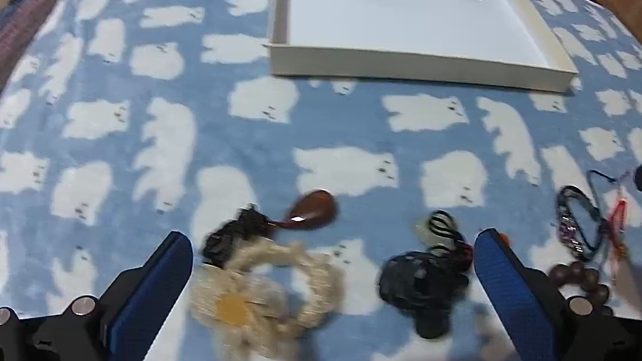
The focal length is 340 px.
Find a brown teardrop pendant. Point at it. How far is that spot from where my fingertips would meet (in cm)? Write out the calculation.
Where the fingertips would meet: pixel (330, 228), depth ~ 13.1 cm
Brown teardrop pendant: pixel (314, 209), depth ~ 22.3 cm
Ahead = object depth - fingertip depth = 22.3 - 13.1 = 9.2 cm
Right of the fingertips ~ -1.1 cm
Down from the fingertips ~ 1.2 cm
Straight-line distance = sqrt(ahead**2 + right**2 + down**2) = sqrt(9.2**2 + (-1.1)**2 + 1.2**2) = 9.3 cm
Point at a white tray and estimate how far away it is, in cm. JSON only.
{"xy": [329, 29], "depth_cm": 33.8}
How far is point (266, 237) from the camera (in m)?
0.212
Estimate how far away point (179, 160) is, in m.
0.239
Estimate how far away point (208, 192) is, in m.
0.228
